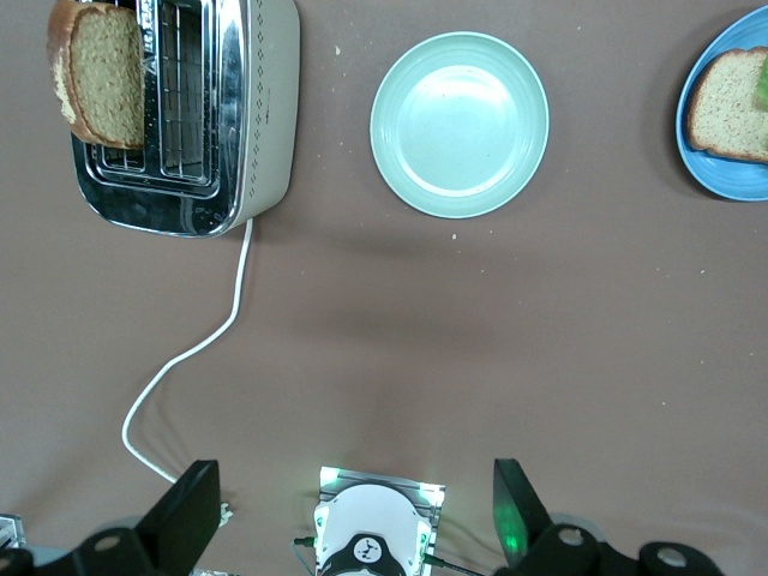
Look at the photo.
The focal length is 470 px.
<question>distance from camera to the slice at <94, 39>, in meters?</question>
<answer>0.345 m</answer>
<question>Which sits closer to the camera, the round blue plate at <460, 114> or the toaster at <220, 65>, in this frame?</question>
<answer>The toaster</answer>
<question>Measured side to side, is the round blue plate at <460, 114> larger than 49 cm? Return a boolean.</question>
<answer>False</answer>
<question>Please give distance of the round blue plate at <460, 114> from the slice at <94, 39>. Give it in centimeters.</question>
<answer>35.4 cm</answer>
